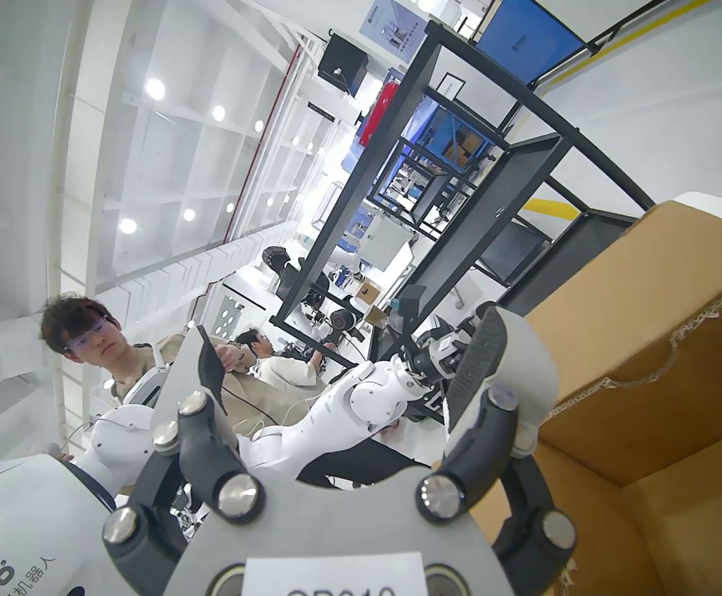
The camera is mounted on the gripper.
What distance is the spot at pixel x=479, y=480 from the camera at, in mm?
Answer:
62
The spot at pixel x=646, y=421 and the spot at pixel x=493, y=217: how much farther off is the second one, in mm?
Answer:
406
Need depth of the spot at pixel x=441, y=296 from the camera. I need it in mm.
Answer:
675
